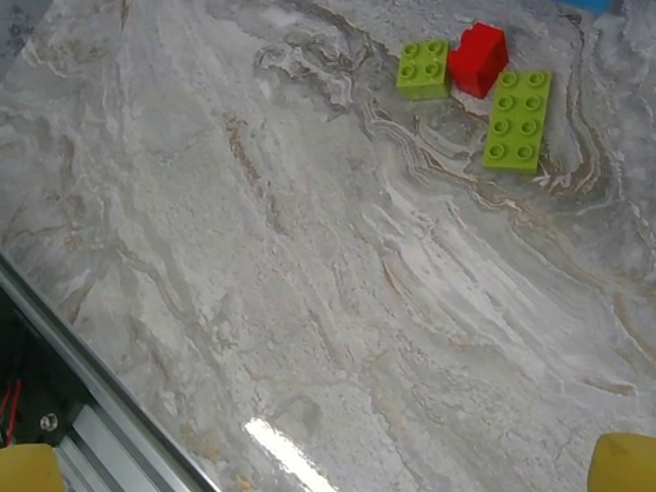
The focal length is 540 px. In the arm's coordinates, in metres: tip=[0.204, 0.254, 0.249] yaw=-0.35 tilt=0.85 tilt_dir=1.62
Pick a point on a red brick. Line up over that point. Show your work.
Red brick: at (479, 57)
Going straight down, the gripper lands at: (499, 446)
Gap right in the image ≈ 0.020 m (measured parallel to the ground, though from here the point appears left of the landing spot)
Gap up in the image ≈ 0.221 m
Image right, in the arm's axes = (cos(yaw), sin(yaw)) = (cos(-0.35), sin(-0.35)) = (0.939, -0.343)
Image up, in the arm's axes = (-sin(yaw), cos(yaw)) = (0.343, 0.939)
Move = gap right · image right + gap up · image up = 0.020 · (0.939, -0.343) + 0.221 · (0.343, 0.939) = (0.095, 0.201) m
New position = tip + move = (0.204, 0.254) + (0.095, 0.201) = (0.299, 0.455) m
Length of the move = √(0.095² + 0.201²) = 0.222 m
Lined up before the move (within 0.02 m)? 0.222 ≥ 0.02, so no
